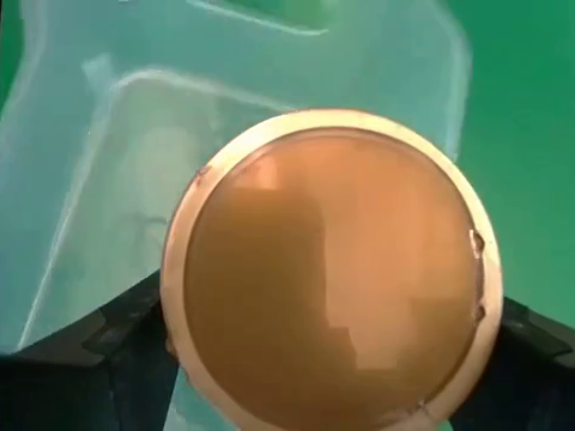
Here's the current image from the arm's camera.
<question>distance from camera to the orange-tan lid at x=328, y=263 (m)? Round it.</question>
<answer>0.07 m</answer>
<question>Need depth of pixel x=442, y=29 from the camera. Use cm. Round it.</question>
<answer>21 cm</answer>
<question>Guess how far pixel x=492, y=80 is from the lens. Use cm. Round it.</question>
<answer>20 cm</answer>
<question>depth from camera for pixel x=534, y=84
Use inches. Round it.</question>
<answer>8 in</answer>
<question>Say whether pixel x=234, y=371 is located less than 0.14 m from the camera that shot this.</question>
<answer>yes</answer>
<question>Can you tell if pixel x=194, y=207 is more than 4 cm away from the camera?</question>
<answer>yes</answer>
